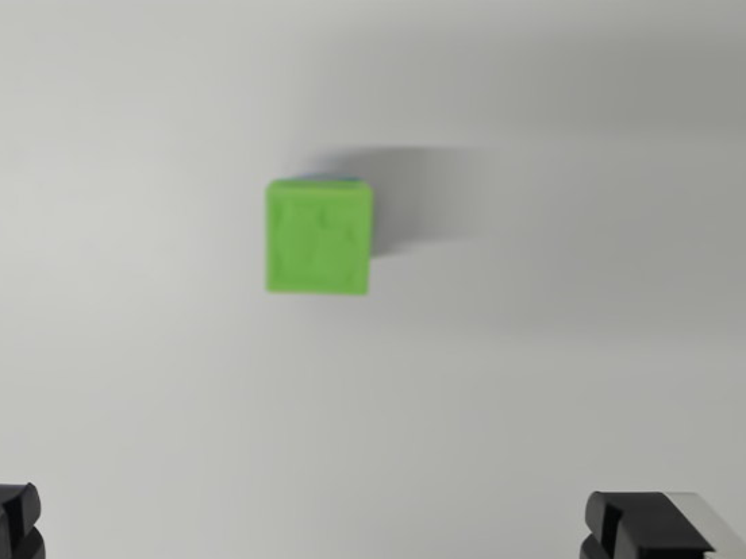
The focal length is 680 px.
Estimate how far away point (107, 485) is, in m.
0.509
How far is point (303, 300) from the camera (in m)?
0.470
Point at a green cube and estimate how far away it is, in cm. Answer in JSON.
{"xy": [320, 219], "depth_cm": 35.3}
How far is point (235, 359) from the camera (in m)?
0.482
